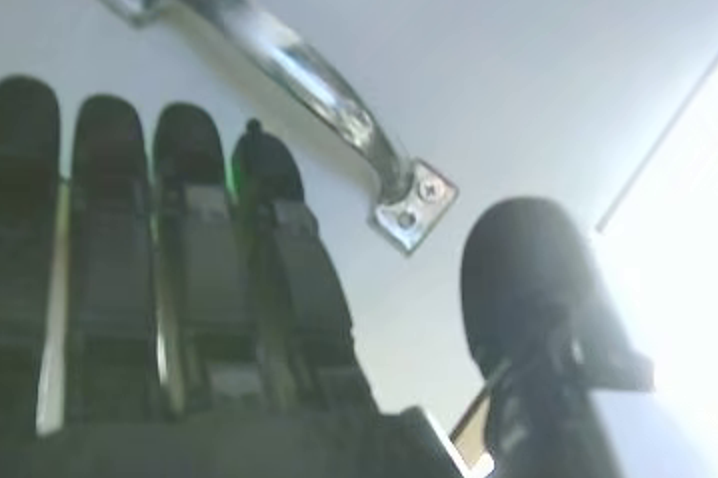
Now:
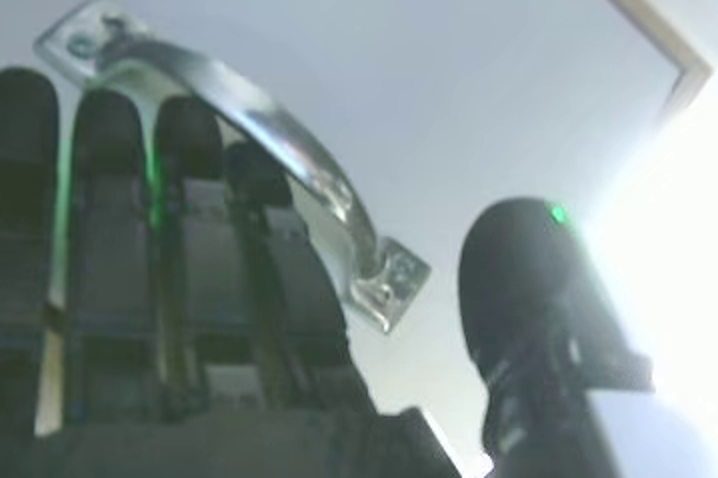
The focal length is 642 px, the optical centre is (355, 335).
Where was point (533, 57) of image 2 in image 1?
out of view
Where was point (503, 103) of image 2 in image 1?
out of view
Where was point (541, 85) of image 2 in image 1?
out of view
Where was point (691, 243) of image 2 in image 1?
out of view
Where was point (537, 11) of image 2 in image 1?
out of view
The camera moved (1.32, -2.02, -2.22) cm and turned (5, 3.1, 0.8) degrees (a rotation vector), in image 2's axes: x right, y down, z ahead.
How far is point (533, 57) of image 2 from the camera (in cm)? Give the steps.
Same point in image 1: out of view, so can't triangulate
Estimated depth: about 28.4 cm
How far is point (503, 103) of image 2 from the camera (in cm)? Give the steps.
Same point in image 1: out of view, so can't triangulate
Estimated depth: about 27.9 cm
